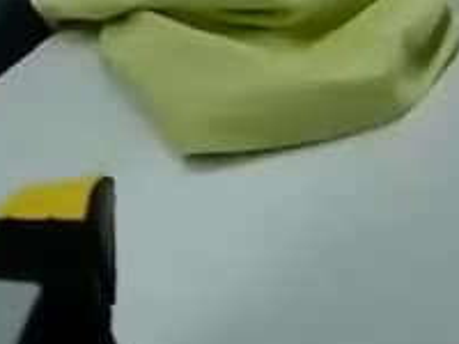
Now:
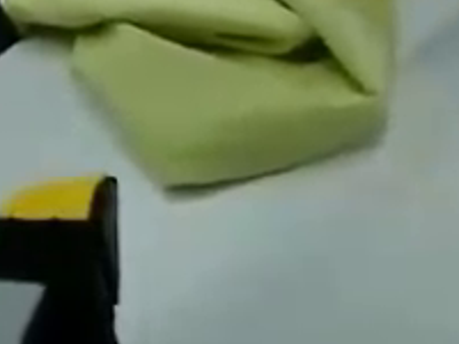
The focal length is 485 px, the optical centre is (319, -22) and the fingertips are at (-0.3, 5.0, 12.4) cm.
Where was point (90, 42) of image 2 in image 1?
[115, 31]
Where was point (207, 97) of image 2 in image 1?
[229, 75]
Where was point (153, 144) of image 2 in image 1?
[179, 122]
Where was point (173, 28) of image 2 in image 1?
[193, 12]
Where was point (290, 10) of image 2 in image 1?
out of view
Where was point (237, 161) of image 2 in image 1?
[262, 134]
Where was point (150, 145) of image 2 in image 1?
[176, 123]
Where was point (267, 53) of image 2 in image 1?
[287, 30]
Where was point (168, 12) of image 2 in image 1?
out of view
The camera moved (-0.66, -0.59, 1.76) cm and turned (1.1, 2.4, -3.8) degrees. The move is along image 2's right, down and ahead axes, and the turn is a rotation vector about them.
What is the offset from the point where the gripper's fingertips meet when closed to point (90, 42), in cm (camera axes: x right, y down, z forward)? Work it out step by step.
Same point in image 1: (115, 31)
Lens distortion: too large to triangulate
Depth by eye ≈ 22.9 cm
Right of the camera ≈ -11.8 cm
Down from the camera ≈ 3.3 cm
From the fingertips = (right, down, depth) - fingertips = (-11.8, 3.3, 22.9) - (-0.3, 5.0, 12.4) = (-11.5, -1.7, 10.5) cm
Between the fingers? no
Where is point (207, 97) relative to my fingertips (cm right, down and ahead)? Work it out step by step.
Same point in image 1: (229, 75)
Lens distortion: too large to triangulate
Depth by eye ≈ 21.6 cm
Right of the camera ≈ -5.2 cm
Down from the camera ≈ 5.5 cm
From the fingertips = (right, down, depth) - fingertips = (-5.2, 5.5, 21.6) - (-0.3, 5.0, 12.4) = (-4.9, 0.5, 9.2) cm
Between the fingers? no
